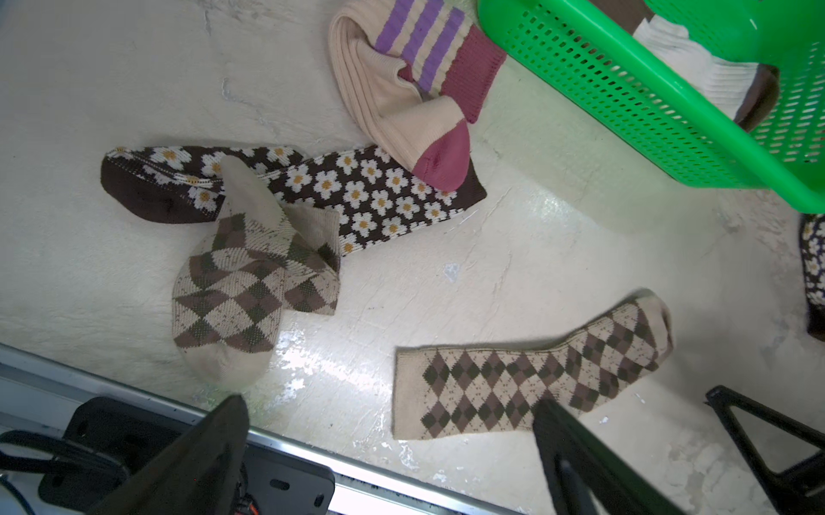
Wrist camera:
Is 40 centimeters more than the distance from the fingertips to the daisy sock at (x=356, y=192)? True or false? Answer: true
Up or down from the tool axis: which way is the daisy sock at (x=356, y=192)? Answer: up
